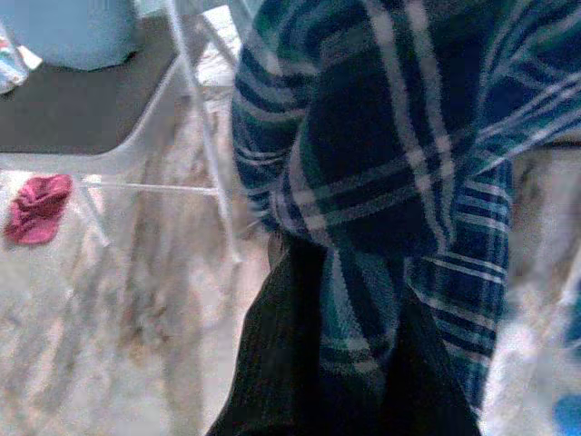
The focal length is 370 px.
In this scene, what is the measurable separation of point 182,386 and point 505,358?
2.064 ft

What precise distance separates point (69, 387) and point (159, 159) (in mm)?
620

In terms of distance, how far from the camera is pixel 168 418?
75.9 centimetres

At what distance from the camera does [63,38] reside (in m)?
0.630

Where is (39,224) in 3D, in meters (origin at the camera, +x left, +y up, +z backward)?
(0.757, -0.034, -1.113)

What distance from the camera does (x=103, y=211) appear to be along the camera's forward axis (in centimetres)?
106.2

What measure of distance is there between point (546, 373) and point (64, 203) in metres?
1.264

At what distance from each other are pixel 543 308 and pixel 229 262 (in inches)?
25.17

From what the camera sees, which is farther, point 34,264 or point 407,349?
point 34,264

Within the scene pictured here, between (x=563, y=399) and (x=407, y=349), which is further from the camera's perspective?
(x=563, y=399)

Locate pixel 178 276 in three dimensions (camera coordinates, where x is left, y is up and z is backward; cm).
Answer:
(27.2, -15.3, -89.8)

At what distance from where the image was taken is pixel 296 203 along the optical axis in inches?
2.42

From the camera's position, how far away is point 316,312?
63 mm

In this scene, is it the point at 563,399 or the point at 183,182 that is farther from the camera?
the point at 183,182

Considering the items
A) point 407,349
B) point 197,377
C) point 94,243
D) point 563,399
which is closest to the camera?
point 407,349

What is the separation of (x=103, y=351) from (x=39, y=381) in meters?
0.172

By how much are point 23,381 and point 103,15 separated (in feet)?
2.789

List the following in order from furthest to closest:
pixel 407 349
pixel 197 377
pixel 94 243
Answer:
pixel 94 243
pixel 197 377
pixel 407 349

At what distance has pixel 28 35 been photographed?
0.656 m

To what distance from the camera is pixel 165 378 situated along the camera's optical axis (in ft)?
2.617

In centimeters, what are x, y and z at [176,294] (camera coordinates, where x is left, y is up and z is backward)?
(27.0, -19.3, -87.8)

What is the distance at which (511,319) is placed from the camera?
66.8 centimetres

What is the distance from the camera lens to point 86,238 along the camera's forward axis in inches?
40.75
